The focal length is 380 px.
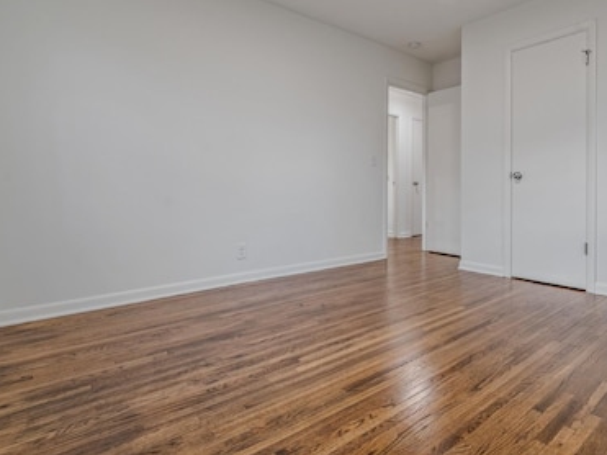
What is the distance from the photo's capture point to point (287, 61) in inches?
145

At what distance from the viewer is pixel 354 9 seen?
3517 mm

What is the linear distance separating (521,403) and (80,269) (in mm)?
2819

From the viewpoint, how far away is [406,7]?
132 inches

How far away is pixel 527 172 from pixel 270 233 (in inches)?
98.6

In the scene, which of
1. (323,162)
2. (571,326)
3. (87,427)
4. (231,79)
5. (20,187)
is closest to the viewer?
(87,427)

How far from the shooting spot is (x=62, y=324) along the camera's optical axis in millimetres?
2676

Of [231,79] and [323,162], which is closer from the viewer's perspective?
[231,79]

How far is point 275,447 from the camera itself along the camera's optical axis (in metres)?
1.32

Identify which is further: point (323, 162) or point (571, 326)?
point (323, 162)

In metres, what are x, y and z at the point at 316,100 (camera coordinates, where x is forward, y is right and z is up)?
(3.91, 0.18, 1.36)

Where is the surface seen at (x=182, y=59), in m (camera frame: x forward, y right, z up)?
(3.14, -0.92, 1.37)

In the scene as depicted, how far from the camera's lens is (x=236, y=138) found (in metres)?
3.46

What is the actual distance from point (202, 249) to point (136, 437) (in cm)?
201

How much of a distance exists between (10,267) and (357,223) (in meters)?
2.97

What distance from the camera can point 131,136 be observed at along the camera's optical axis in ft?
9.86

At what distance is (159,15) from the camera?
9.94 feet

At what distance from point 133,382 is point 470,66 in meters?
3.83

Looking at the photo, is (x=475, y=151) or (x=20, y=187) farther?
(x=475, y=151)

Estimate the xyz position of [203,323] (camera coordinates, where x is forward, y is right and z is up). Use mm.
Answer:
(2574, -588, -590)

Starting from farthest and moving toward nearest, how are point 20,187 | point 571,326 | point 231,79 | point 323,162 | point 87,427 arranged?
1. point 323,162
2. point 231,79
3. point 20,187
4. point 571,326
5. point 87,427

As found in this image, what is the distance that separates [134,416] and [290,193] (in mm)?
2532

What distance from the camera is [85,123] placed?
9.35 feet
